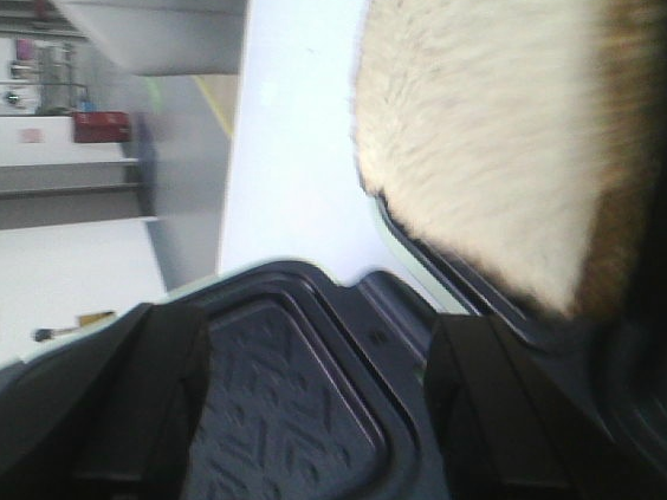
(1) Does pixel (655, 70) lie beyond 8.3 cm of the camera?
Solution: yep
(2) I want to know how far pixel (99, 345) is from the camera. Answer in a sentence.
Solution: Along the camera's viewing axis, pixel (99, 345) is 9.4 cm out.
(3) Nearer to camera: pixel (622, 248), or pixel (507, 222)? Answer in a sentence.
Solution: From the camera's viewpoint, the closer of pixel (622, 248) and pixel (507, 222) is pixel (622, 248).
